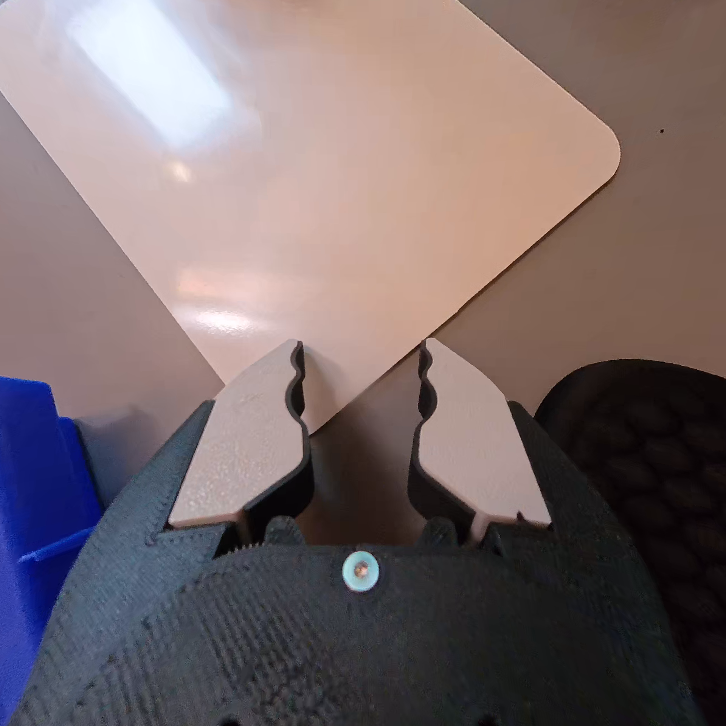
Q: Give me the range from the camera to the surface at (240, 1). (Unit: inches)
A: 7.1 inches from the camera.
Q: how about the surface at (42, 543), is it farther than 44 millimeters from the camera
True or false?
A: true
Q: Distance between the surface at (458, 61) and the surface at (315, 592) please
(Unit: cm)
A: 24.1 centimeters or so.
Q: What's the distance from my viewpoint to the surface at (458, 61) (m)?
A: Roughly 0.167 meters.
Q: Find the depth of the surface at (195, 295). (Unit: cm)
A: The camera is 15.6 centimeters from the surface at (195, 295).
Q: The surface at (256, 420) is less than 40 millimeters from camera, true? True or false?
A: false
